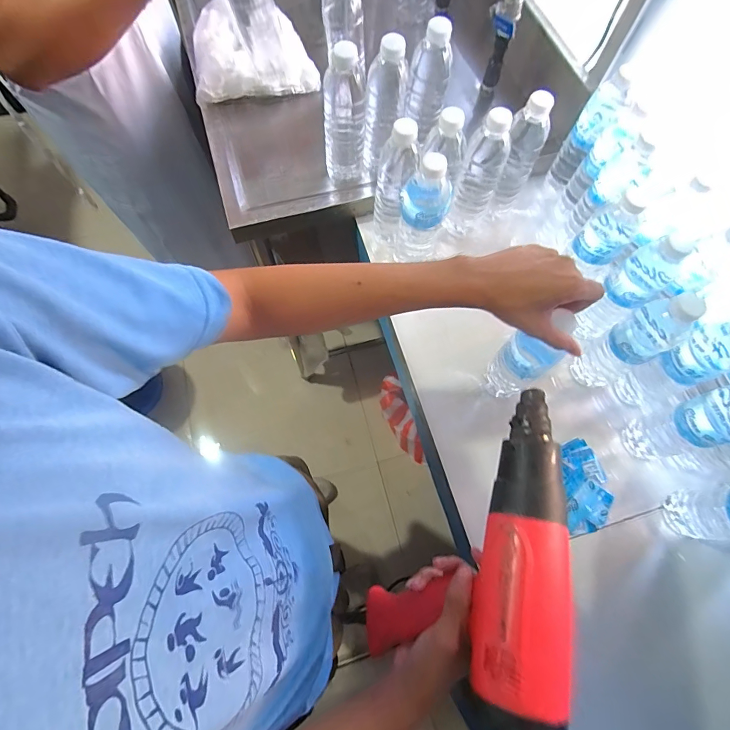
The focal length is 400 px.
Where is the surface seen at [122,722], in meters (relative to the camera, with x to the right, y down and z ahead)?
(-0.114, 0.169, 0.190)

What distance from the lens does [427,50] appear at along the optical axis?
55.5cm

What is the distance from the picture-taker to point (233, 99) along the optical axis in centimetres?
75.6

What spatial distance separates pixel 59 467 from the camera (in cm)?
19.2

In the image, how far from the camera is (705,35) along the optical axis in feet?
1.677

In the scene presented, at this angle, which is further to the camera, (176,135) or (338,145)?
(176,135)

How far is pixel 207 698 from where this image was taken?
0.244 metres

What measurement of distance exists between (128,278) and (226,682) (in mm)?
275

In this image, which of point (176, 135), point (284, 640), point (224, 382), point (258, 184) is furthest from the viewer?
point (224, 382)

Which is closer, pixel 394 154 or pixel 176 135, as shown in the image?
pixel 394 154

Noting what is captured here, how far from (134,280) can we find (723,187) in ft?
2.146

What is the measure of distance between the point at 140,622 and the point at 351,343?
1.228m

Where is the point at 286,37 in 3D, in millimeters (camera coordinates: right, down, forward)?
(-146, -608, 748)

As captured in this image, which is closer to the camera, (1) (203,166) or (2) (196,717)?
(2) (196,717)

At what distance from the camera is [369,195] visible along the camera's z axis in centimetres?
70.2

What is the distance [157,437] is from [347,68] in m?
0.522

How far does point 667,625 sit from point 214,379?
4.827 feet

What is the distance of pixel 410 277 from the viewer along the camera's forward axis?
38.5cm

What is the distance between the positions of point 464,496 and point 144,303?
1.441ft

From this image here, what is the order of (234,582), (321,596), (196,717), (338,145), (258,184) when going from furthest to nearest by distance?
(258,184), (338,145), (321,596), (234,582), (196,717)

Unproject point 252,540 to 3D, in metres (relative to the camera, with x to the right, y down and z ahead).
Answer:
(-0.095, 0.148, 0.341)

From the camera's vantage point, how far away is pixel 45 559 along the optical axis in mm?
173

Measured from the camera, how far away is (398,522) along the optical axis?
133.8 cm
